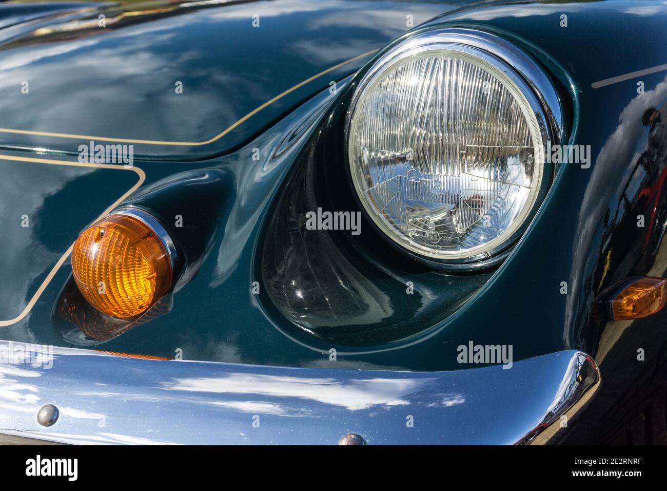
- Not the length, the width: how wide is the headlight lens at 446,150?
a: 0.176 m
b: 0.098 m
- a
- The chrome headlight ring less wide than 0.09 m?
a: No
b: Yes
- a
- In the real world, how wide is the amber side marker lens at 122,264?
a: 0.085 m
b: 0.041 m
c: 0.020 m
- a
